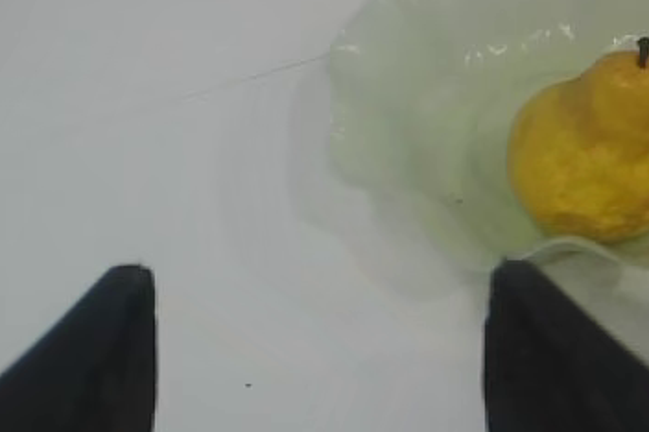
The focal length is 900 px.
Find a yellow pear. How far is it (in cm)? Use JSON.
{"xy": [601, 159], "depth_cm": 35.2}
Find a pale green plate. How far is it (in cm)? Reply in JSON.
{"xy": [511, 8], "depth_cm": 47.7}
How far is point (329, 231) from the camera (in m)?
0.430
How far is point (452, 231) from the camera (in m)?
0.401
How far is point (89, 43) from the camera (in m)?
0.580
